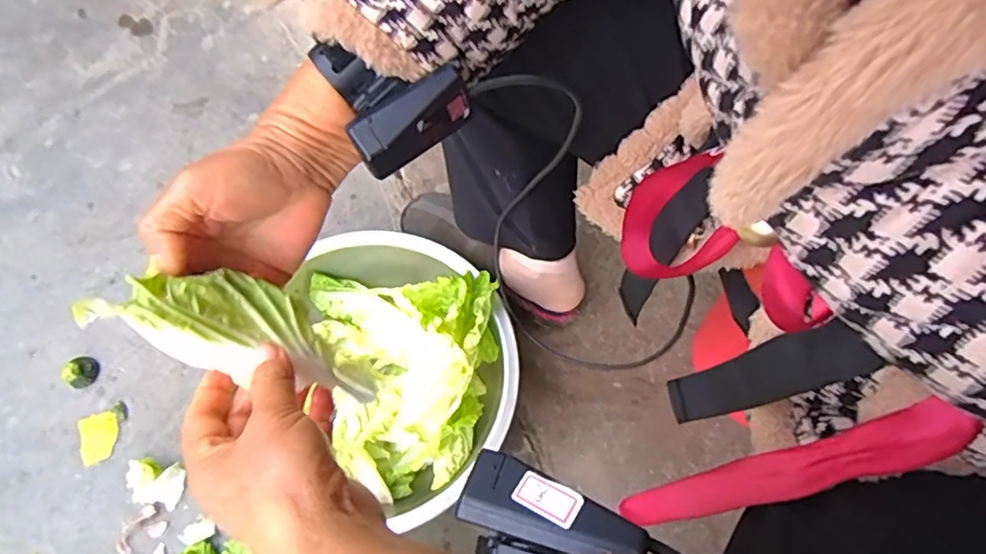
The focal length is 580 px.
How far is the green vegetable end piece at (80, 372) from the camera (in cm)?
76.9
